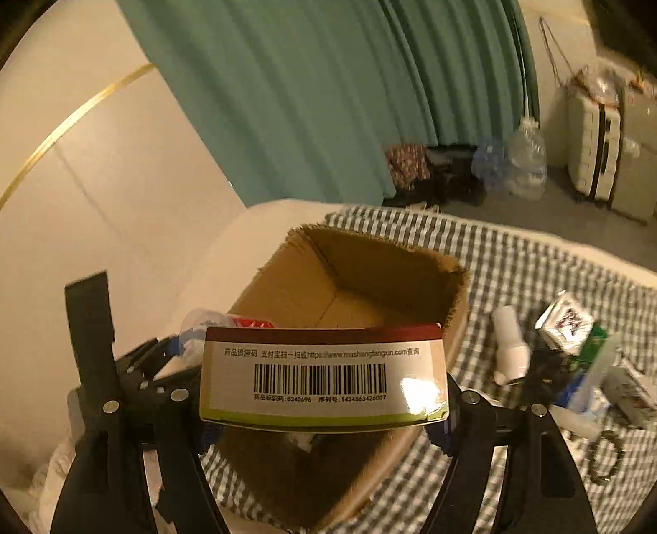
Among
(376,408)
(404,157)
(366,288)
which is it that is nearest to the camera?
(376,408)

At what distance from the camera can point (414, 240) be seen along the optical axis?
1.316 feet

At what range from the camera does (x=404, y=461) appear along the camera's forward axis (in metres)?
0.220

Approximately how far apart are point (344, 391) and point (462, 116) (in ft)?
6.512

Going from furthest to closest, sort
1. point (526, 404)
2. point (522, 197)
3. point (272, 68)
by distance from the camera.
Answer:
point (522, 197)
point (272, 68)
point (526, 404)

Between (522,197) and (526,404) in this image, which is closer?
(526,404)

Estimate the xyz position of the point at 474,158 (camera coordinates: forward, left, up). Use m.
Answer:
(1.188, -0.813, 0.611)

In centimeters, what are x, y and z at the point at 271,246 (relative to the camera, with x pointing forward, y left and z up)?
(57.6, 13.0, 4.7)

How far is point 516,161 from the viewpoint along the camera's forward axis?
3.233ft

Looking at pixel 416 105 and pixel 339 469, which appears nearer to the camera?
pixel 339 469

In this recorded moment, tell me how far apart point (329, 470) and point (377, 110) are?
1539 mm

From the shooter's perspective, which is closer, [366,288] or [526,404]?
[526,404]

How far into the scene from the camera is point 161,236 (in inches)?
21.71

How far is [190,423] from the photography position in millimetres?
64

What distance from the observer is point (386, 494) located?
7.78 inches

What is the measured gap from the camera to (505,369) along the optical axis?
0.707ft

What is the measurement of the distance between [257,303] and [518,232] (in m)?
0.395

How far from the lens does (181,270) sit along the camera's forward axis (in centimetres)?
61.4

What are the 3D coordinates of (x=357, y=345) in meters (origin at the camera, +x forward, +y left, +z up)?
(0.077, -0.009, -0.024)

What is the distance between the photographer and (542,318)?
21.6cm

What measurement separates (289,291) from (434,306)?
179 mm

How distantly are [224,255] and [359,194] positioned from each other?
2.457ft

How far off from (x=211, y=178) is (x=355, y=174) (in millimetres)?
685
